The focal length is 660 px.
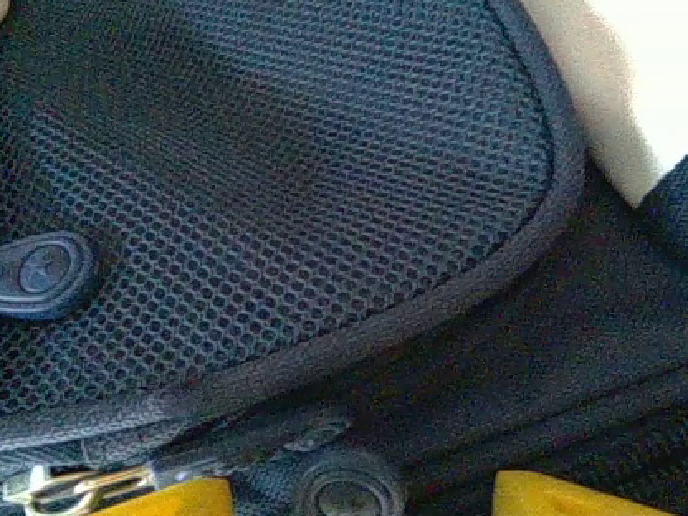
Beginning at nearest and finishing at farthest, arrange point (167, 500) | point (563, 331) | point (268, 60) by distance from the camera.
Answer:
point (167, 500) → point (563, 331) → point (268, 60)

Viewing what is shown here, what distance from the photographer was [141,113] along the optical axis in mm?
120

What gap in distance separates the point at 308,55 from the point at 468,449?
75 mm

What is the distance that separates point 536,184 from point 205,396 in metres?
0.056

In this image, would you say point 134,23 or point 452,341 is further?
point 134,23

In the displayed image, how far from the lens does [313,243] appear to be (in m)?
0.096

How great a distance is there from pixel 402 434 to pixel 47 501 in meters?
0.052

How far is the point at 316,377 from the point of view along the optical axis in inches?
3.46

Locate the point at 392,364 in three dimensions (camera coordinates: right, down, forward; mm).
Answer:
(7, 16, 97)

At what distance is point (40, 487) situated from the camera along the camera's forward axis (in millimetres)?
88

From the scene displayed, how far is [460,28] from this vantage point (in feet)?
0.370

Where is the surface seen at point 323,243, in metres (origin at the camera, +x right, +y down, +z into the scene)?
(-0.003, -0.002, 0.096)

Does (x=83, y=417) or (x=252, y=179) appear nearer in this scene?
(x=83, y=417)

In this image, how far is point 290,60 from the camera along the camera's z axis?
12.3 centimetres

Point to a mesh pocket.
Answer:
(263, 113)

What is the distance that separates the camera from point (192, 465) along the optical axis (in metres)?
0.089

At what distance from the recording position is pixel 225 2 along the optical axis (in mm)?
136
